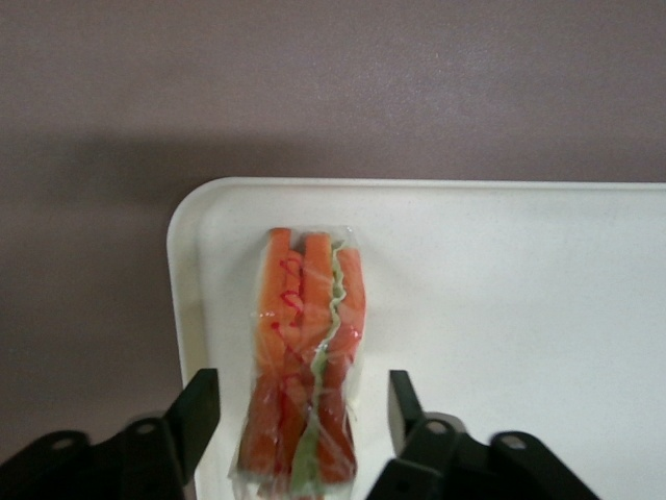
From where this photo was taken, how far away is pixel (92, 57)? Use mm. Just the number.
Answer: 178
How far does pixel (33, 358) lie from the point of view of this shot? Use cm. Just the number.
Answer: 21.7
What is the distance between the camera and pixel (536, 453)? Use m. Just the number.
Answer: 0.099
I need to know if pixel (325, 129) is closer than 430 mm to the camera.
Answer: Yes.
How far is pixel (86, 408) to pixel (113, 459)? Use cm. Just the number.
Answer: 15.4
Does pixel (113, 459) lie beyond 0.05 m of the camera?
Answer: Yes.
